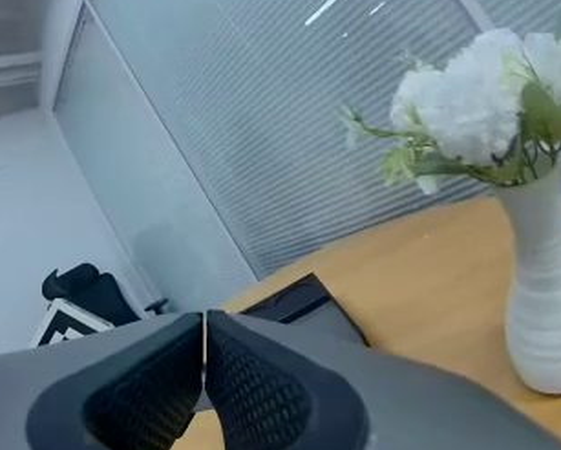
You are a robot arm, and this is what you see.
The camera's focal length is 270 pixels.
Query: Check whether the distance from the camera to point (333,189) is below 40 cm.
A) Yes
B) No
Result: B
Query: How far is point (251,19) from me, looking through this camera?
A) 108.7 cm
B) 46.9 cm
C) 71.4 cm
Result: C
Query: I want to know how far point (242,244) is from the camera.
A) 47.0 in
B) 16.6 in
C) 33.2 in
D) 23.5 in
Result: A
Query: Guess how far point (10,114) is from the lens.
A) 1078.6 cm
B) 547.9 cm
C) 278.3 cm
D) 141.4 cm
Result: D
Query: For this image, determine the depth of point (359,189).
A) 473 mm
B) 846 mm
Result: B
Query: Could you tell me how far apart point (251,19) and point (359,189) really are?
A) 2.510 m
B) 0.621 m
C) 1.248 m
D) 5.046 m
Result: B
